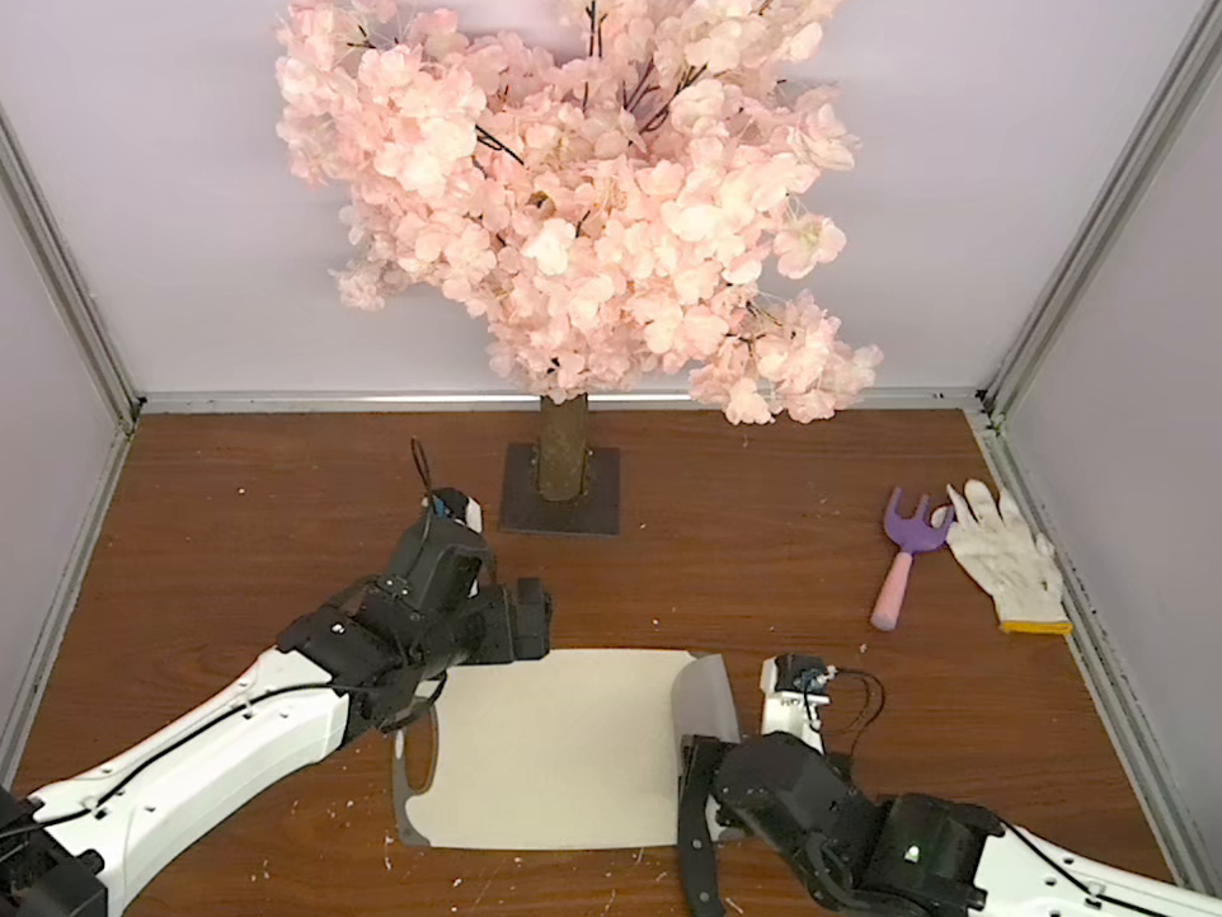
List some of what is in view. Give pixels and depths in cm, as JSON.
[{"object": "purple pink garden fork", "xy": [917, 532], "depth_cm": 107.5}, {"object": "white work glove yellow cuff", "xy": [1021, 572], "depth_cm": 105.4}, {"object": "pink cherry blossom tree", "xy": [625, 187], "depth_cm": 65.9}, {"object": "dark metal tree base plate", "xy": [523, 504], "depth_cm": 112.5}]
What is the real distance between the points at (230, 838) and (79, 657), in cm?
59.5
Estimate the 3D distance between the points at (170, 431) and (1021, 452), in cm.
115.6
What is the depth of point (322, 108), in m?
0.638
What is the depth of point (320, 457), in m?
1.180
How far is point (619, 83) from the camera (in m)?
0.807
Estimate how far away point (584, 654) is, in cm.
99.9
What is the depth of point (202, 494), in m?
1.158
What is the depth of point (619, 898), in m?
0.837
